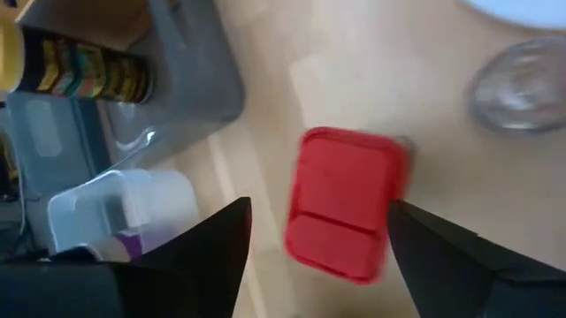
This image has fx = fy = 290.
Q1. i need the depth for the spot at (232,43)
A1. 23.8 centimeters

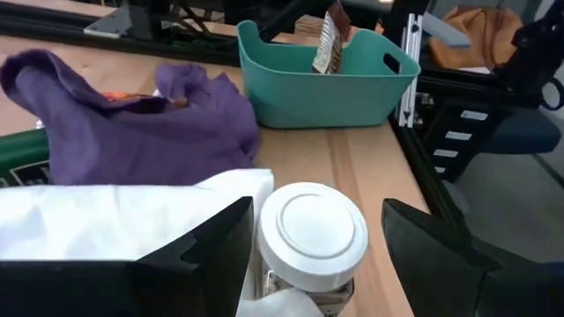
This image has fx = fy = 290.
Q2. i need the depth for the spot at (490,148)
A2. 103.5 centimeters

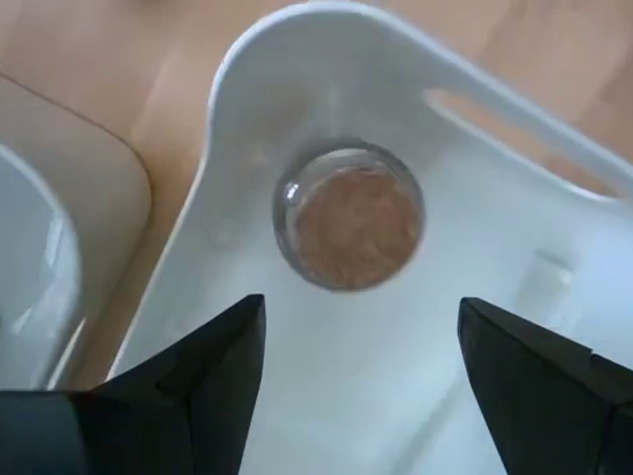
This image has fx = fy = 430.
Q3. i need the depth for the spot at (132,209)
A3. 15.0 centimeters

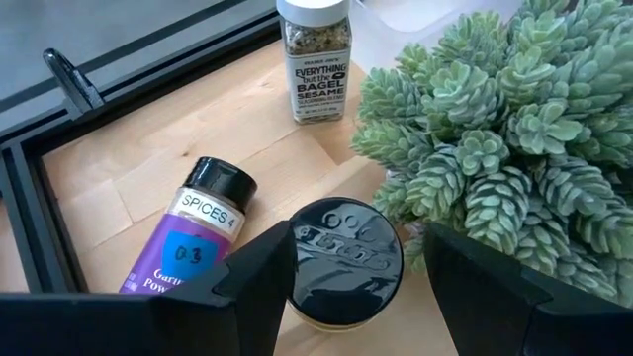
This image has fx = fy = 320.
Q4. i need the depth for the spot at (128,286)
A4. 17.2 centimeters

